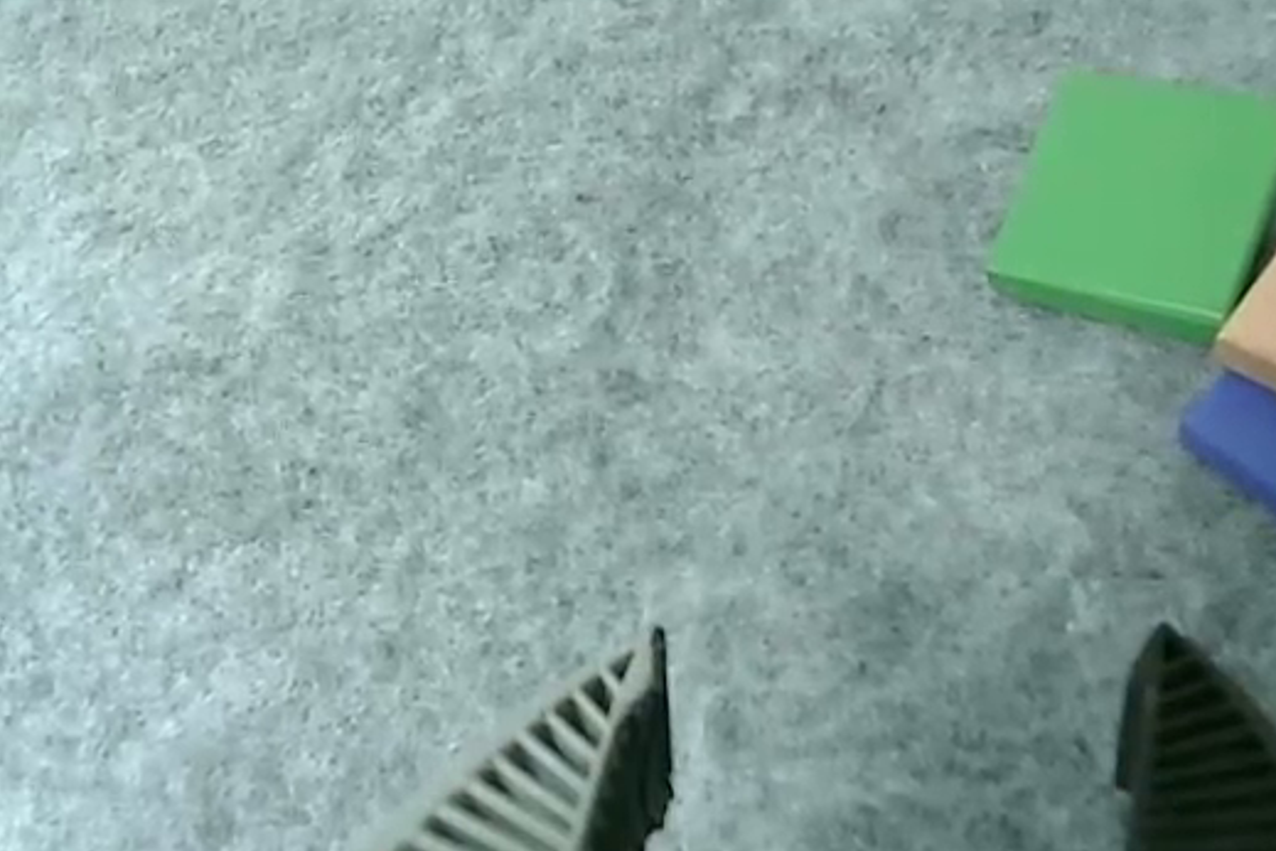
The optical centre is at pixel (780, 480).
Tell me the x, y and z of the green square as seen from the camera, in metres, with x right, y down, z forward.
(0.054, -0.041, 0.163)
